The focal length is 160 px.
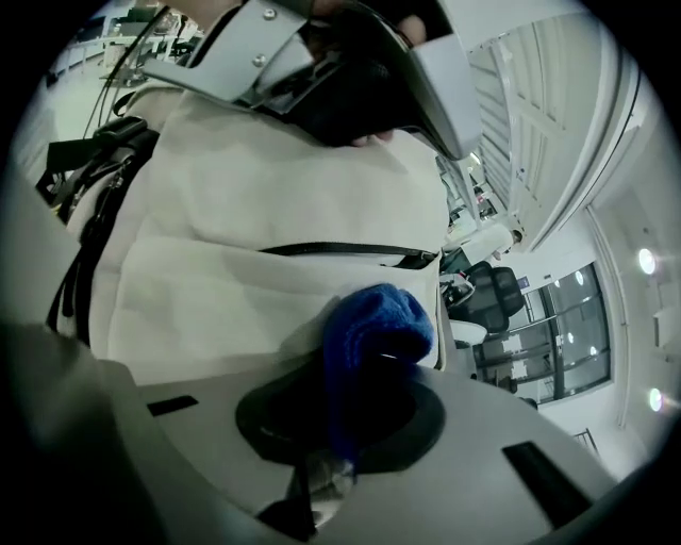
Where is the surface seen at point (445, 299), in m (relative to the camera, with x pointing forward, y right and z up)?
(0.923, 0.642, -0.171)

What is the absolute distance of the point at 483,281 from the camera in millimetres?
922

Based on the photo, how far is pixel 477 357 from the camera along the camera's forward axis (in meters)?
3.656

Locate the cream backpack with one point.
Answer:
[245, 202]

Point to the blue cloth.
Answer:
[378,329]

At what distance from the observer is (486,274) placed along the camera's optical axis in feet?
3.029

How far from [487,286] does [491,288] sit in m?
0.028

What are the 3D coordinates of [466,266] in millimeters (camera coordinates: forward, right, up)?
(2108, 1857, 97)

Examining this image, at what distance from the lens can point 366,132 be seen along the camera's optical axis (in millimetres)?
86

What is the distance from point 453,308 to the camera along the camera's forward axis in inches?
38.62

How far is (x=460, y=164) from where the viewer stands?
0.772 meters

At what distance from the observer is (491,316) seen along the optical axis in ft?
2.779

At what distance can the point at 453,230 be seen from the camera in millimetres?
1813
